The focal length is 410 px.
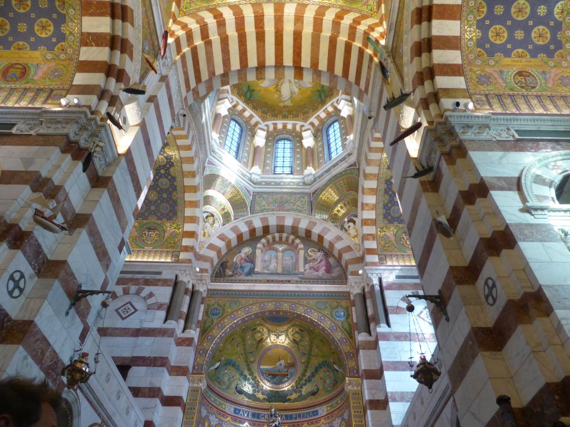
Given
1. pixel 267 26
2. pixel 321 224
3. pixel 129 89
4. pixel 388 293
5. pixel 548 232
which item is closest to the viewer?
pixel 548 232

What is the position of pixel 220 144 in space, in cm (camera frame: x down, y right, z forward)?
(-245, -231, 1477)

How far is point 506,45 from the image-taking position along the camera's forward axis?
23.0 feet

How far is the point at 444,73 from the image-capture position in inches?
264

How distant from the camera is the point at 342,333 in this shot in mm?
11555

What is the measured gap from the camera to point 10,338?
14.2 ft

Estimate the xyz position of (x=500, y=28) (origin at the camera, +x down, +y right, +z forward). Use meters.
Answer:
(-3.13, 3.64, 7.00)

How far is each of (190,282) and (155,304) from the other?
4.00 feet

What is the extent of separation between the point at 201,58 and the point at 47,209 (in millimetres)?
5200

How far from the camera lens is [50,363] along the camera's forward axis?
4727 millimetres

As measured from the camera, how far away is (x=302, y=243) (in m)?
13.8

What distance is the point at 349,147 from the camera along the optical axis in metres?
13.9

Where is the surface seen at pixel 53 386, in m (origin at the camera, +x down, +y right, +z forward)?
(1.96, -2.63, 4.71)

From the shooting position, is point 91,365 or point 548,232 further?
point 91,365

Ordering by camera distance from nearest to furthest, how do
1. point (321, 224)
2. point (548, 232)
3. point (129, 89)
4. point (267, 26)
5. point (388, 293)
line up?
point (548, 232), point (129, 89), point (267, 26), point (388, 293), point (321, 224)

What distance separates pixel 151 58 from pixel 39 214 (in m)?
3.38

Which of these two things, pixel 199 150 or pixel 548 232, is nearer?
pixel 548 232

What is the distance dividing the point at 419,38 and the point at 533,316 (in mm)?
4975

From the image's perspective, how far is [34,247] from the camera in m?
4.81

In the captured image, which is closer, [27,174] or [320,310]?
[27,174]

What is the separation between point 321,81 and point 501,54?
3842mm

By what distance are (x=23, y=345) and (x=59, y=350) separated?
662mm

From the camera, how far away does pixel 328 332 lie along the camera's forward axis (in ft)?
38.1
